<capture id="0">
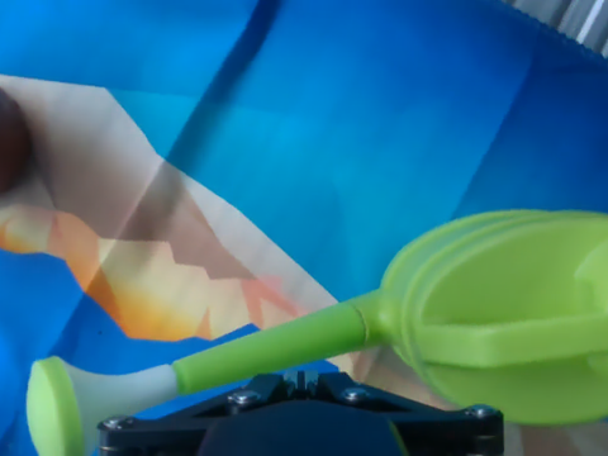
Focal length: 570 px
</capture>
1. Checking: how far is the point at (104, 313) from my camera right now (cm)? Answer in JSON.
{"answer_cm": 46.5}
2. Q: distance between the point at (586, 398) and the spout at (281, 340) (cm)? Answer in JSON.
{"answer_cm": 17.7}
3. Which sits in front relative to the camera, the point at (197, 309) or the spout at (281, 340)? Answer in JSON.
{"answer": "spout at (281, 340)"}
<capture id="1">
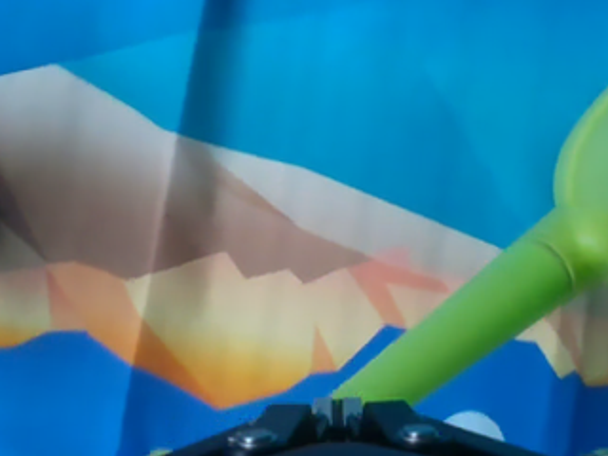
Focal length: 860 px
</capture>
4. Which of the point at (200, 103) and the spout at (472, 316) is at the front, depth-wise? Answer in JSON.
{"answer": "spout at (472, 316)"}
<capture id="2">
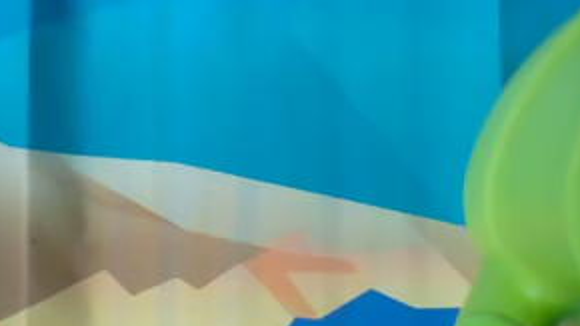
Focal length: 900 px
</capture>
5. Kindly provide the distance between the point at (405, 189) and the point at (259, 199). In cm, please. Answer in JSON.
{"answer_cm": 7.0}
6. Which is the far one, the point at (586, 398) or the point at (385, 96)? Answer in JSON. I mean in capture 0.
{"answer": "point at (385, 96)"}
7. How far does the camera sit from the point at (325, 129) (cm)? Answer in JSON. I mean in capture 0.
{"answer_cm": 46.1}
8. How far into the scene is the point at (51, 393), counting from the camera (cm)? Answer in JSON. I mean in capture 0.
{"answer_cm": 27.1}
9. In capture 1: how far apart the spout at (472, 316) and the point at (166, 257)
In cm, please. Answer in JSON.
{"answer_cm": 18.1}
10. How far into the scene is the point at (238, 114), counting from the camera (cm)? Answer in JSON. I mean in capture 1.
{"answer_cm": 45.5}
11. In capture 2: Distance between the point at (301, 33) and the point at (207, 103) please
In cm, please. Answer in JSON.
{"answer_cm": 5.6}
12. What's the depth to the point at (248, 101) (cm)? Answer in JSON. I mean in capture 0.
{"answer_cm": 46.3}
